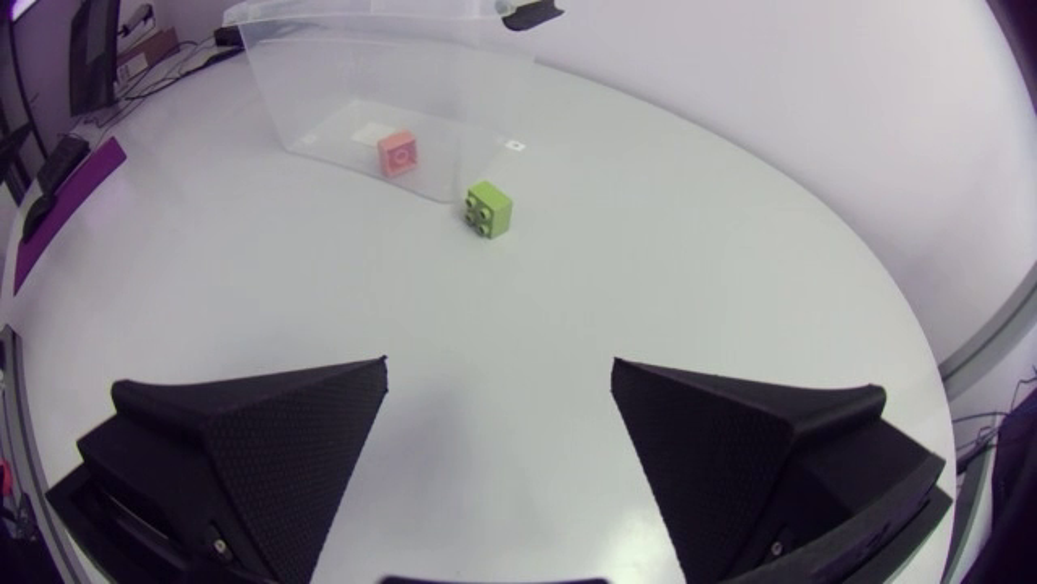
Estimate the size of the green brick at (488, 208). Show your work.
Actual span ≈ 4.3 cm
Edge pixels: (488, 182), (488, 237)
Span in pixels = 237 − 182 = 55 px
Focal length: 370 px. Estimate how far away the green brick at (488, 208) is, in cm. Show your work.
Depth = focal length × actual span ÷ span in pixels = 370 × 4.3 ÷ 55 = 28.9 cm
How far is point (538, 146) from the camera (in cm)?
37.8
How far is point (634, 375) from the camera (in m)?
0.09
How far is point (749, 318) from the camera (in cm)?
26.3
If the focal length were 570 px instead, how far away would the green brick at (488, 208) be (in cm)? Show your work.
Depth = focal length × actual span ÷ span in pixels = 570 × 4.3 ÷ 55 = 44.6 cm
